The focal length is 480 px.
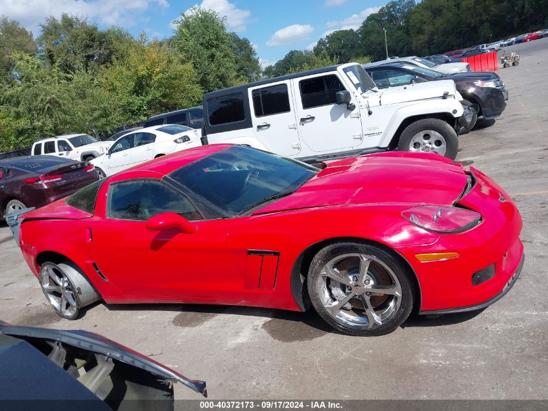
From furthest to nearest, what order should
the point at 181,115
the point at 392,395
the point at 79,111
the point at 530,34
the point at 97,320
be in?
the point at 530,34, the point at 79,111, the point at 181,115, the point at 97,320, the point at 392,395

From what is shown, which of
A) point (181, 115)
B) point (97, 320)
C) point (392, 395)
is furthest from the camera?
point (181, 115)

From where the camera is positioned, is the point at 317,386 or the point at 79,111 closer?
the point at 317,386

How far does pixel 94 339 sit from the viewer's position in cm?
233

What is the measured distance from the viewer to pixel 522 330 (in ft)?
10.5

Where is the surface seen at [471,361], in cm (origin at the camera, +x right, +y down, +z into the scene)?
(122, 97, 297)

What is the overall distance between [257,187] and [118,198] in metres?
1.33

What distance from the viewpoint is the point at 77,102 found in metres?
25.6

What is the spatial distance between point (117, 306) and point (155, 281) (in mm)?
1073

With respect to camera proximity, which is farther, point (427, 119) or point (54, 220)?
point (427, 119)

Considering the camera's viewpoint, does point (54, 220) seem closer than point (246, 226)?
No

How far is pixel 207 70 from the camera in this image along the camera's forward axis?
128 ft

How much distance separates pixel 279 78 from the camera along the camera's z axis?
893cm

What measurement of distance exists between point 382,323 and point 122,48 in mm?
37922

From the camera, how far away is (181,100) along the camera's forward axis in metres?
31.1

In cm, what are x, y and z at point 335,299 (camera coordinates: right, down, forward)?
(45, 69, 350)

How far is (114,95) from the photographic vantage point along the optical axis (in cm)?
2833

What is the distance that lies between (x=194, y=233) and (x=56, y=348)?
1714 mm

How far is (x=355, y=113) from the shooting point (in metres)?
8.49

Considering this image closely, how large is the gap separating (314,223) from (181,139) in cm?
1024

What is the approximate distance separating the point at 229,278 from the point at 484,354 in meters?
1.87

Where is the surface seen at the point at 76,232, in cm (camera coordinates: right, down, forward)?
(-188, 26, 456)

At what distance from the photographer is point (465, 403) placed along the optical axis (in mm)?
2604
